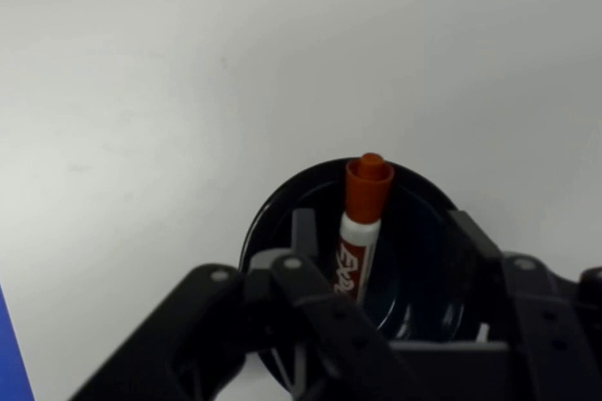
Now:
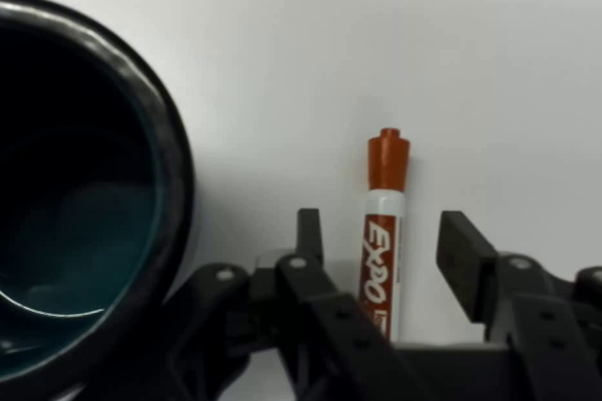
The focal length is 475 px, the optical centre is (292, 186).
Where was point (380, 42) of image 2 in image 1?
[463, 86]
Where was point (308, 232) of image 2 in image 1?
on the gripper
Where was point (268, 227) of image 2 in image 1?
hidden
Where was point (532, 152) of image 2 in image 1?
[594, 125]
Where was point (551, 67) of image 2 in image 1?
[583, 59]
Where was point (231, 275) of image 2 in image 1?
on the gripper
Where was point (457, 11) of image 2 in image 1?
[506, 44]
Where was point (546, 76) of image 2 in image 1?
[582, 67]
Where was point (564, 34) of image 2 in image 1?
[582, 33]
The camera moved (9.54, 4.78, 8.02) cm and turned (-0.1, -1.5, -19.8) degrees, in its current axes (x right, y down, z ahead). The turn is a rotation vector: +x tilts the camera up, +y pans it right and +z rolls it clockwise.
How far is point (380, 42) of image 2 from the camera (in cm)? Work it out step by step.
Same point in image 1: (463, 86)
Lens distortion: small
Without the rotation = (463, 86) rotated by (0.1, 1.5, 19.8) degrees = (501, 151)
Disparity in x = 501 - 380 = 121 px
Pixels from centre = 501 - 292 = 209 px
Depth = (focal length · move right - pixels from centre · move ahead) / disparity = (475 · 9.54 - 209 · 8.02) / 121 = (4531.5 - 1676.18) / 121 = 2855.32 / 121 = 23.6 cm
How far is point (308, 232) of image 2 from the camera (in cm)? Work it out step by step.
Same point in image 1: it moves with the camera, so can't triangulate
Depth by eye ≈ 14.5 cm
